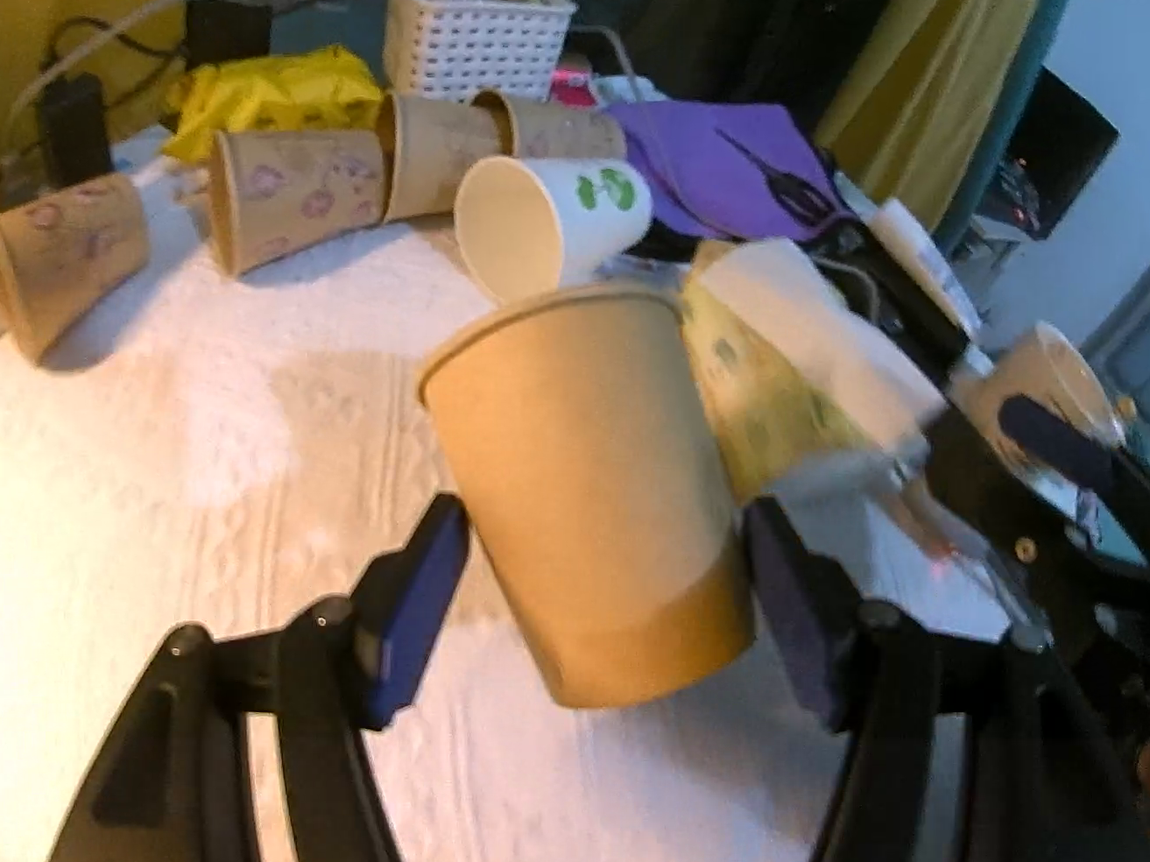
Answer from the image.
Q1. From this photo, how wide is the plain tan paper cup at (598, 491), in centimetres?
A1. ~5.5 cm

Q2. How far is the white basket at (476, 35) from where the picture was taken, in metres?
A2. ~0.251 m

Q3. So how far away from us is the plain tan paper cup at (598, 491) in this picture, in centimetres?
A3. ~9.6 cm

